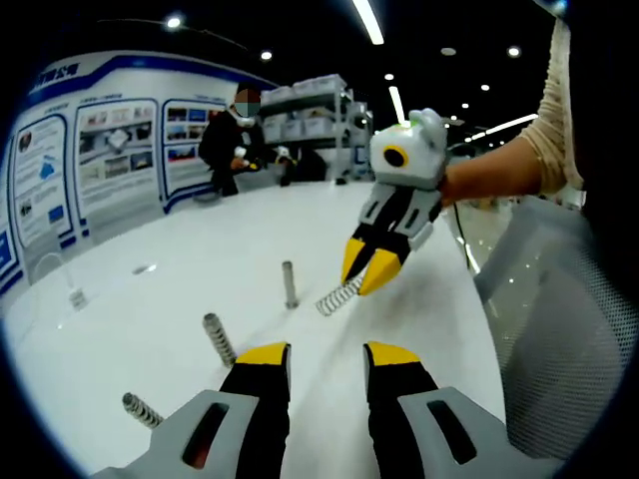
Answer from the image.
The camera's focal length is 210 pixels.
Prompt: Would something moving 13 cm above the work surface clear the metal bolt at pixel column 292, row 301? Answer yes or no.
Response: Yes.

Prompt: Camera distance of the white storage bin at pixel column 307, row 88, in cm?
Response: 206.5

